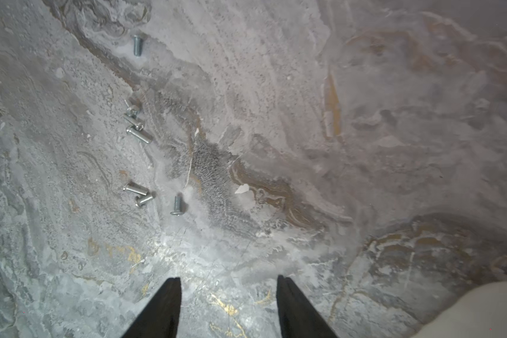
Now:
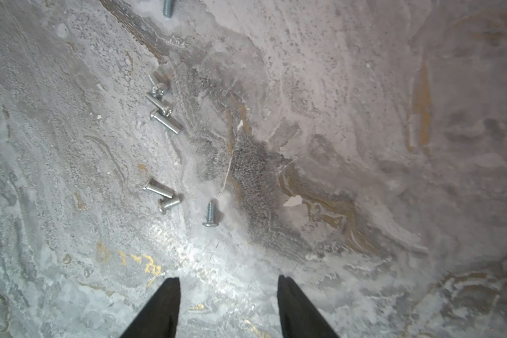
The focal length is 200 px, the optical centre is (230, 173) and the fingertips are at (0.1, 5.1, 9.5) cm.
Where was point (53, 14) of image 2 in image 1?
[53, 61]
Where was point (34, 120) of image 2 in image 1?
[38, 143]
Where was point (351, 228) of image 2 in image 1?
[289, 207]
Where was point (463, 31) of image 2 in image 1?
[355, 47]
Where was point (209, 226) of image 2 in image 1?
[177, 216]
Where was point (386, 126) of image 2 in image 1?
[307, 122]
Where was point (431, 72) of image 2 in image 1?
[335, 78]
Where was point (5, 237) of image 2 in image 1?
[14, 242]
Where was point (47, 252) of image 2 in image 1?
[48, 251]
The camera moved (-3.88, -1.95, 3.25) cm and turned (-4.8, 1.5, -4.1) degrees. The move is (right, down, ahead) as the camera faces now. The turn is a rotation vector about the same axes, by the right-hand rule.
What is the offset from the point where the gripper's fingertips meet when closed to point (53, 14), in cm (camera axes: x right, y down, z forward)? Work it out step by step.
In image 1: (53, 61)
Lens distortion: small
Without the rotation = (53, 61) rotated by (4.8, -1.5, 4.1) degrees = (43, 21)
Parallax in x = 43 − 53 = -10 px
Pixels from centre = 43 − 230 = -187 px
Depth = (focal length × move right − pixels from centre × move ahead) ÷ parallax = (200 × (-3.88) − (-187) × 3.25) ÷ (-10) = (-776 − (-607.75)) ÷ (-10) = -168.25 ÷ (-10) = 16.8 cm
Right of the camera ≈ -14.9 cm
Down from the camera ≈ -12.6 cm
Offset = (right, down, depth) − fingertips = (-14.9, -12.6, 16.8) − (0.1, 5.1, 9.5) = (-15.0, -17.7, 7.3) cm
Would closing now pinch that exact spot? no
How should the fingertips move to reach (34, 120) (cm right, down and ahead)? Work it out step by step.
In image 1: (38, 143)
Lens distortion: small, but non-square pixels can throw off triangulation
Depth ≈ 16.6 cm
Right of the camera ≈ -16.3 cm
Down from the camera ≈ -4.1 cm
Offset = (right, down, depth) − fingertips = (-16.3, -4.1, 16.6) − (0.1, 5.1, 9.5) = (-16.4, -9.2, 7.1) cm
Would closing now pinch that exact spot? no
